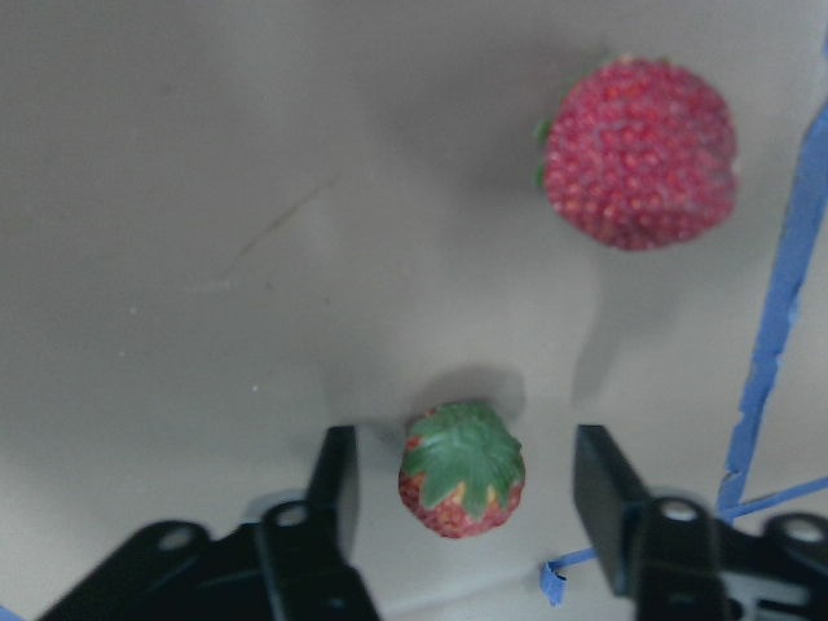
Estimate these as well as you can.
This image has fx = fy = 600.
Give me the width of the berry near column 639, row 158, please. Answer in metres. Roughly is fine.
Looks like 0.03 m.
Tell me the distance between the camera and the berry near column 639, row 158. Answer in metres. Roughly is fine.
0.09 m.
